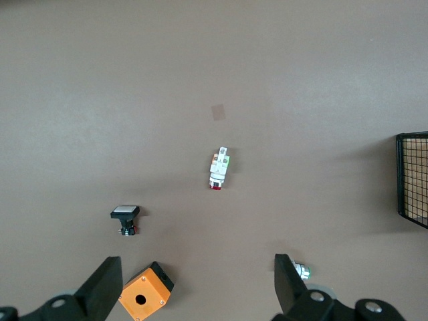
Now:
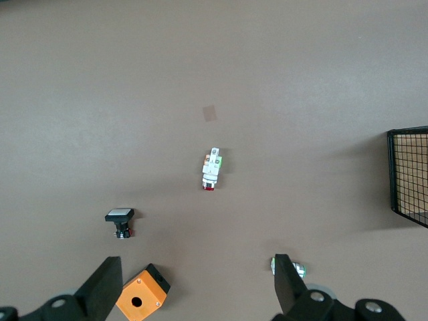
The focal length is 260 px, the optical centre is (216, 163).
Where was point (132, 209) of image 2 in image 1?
[137, 207]
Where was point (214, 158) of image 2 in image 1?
[222, 158]
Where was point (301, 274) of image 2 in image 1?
[306, 276]
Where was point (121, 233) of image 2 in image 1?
[126, 230]
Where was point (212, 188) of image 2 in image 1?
[219, 187]
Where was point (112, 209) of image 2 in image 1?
[118, 206]
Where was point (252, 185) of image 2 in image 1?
[259, 185]
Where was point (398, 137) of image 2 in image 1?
[408, 141]
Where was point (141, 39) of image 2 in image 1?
[151, 36]
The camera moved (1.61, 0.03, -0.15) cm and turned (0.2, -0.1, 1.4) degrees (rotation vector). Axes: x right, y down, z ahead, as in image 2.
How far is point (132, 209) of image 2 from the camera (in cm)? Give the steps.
In image 1: (137, 207)
Lens distortion: small
Corrected for the turn = (137, 207) rotated by (-0.2, 0.1, -1.4) degrees = (139, 210)
Parallax in x = 139 − 132 = 7 px, too small to triangulate
Estimated depth ≈ 55.1 cm
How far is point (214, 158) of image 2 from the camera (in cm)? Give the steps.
In image 1: (222, 158)
Lens distortion: small
Corrected for the turn = (222, 158) rotated by (-0.2, 0.1, -1.4) degrees = (222, 159)
Parallax in x = 222 − 214 = 8 px, too small to triangulate
Estimated depth ≈ 49.9 cm
